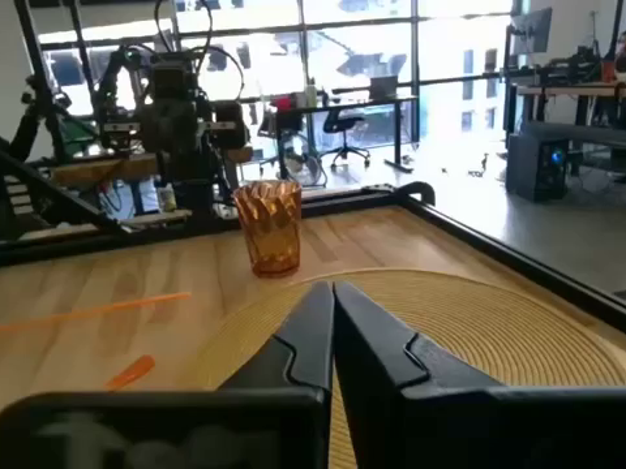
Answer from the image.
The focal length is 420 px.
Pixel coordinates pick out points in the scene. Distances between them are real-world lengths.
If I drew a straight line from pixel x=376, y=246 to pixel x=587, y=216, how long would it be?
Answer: In the real scene, pixel x=376, y=246 and pixel x=587, y=216 are separated by 296.3 centimeters, point to point.
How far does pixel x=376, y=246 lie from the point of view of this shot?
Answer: The z-distance from the camera to pixel x=376, y=246 is 63.0 centimeters.
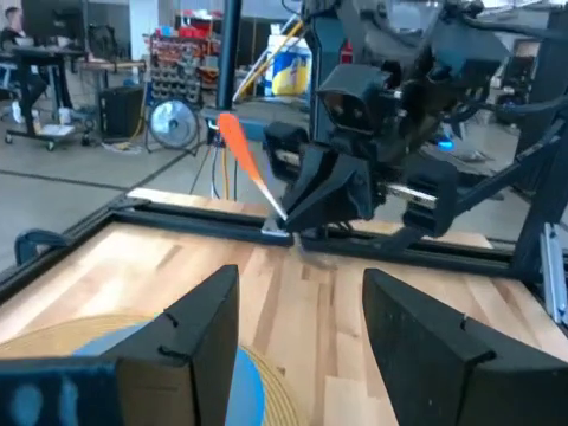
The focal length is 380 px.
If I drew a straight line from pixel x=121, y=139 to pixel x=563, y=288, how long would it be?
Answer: In the real scene, pixel x=121, y=139 and pixel x=563, y=288 are separated by 409.0 centimeters, point to point.
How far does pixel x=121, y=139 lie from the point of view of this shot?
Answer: The z-distance from the camera to pixel x=121, y=139 is 395.5 centimeters.
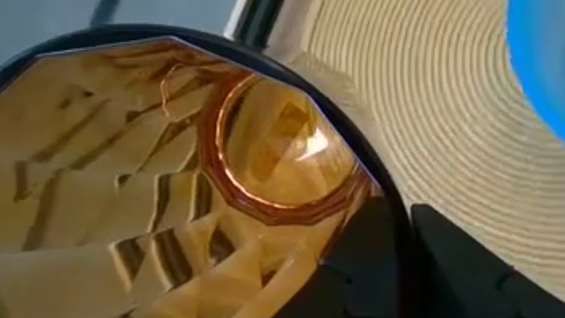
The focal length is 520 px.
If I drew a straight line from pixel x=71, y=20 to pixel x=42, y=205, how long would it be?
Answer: In the real scene, pixel x=71, y=20 and pixel x=42, y=205 are separated by 167.9 centimeters, point to point.
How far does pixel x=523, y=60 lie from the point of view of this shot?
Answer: The z-distance from the camera to pixel x=523, y=60 is 26.2 centimeters.
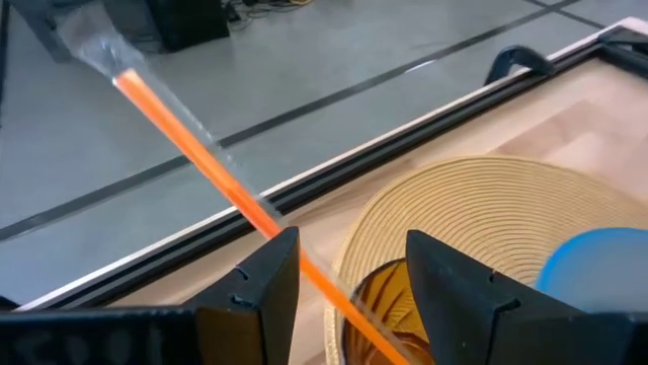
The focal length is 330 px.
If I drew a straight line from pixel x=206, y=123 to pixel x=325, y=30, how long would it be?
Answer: In the real scene, pixel x=206, y=123 and pixel x=325, y=30 are separated by 111.8 centimeters, point to point.
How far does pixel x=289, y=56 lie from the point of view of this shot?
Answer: The z-distance from the camera to pixel x=289, y=56 is 206.3 centimeters.
